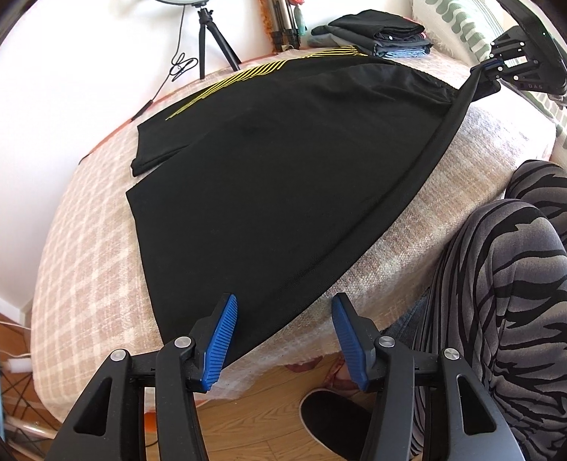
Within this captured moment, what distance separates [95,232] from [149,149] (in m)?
0.133

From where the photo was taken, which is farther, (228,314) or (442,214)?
(442,214)

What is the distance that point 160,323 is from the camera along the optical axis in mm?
121

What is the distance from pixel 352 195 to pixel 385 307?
97 mm

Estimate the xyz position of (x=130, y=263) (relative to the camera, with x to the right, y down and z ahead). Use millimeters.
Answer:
(-130, 27, 160)

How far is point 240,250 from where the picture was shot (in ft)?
0.443

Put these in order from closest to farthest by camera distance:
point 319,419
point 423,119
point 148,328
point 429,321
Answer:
1. point 148,328
2. point 429,321
3. point 423,119
4. point 319,419

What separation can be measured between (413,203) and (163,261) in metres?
0.180

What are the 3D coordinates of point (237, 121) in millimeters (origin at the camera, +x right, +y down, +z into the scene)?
(-49, -118, 221)

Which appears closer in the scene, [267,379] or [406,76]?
[406,76]

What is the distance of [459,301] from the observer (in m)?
0.115

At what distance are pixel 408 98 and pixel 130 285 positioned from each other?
0.346m

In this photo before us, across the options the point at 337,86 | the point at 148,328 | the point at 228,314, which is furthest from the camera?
the point at 337,86

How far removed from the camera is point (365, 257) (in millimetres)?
126

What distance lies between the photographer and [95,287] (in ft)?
0.509

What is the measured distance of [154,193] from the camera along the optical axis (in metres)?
0.182

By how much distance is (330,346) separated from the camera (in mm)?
139

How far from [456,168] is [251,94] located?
0.271 metres

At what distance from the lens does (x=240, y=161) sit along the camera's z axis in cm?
18.2

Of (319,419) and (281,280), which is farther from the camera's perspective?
(319,419)

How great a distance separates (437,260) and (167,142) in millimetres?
323

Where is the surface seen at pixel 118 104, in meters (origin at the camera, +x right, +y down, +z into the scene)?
(-0.448, -0.348, 0.425)

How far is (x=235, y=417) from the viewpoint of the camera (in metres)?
0.361
